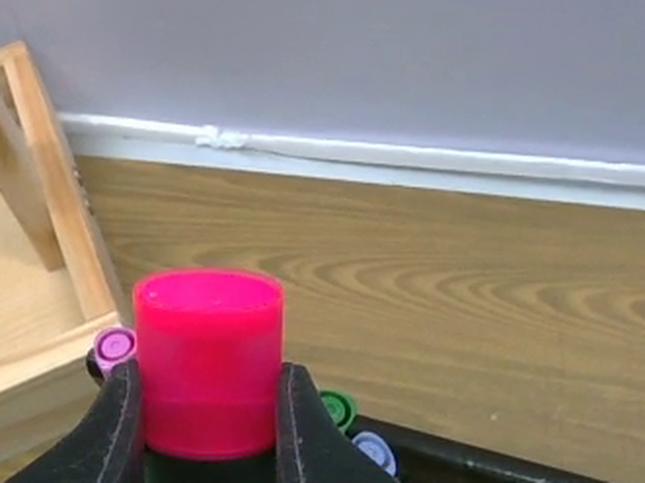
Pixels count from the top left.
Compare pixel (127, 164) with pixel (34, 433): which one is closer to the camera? Pixel (34, 433)
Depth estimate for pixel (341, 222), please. Roughly 16.4 inches
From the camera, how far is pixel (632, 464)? Roughly 12.7 inches
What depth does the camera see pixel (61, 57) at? Roughly 18.1 inches
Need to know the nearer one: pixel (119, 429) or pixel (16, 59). Pixel (119, 429)
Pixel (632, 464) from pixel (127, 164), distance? Roughly 12.3 inches
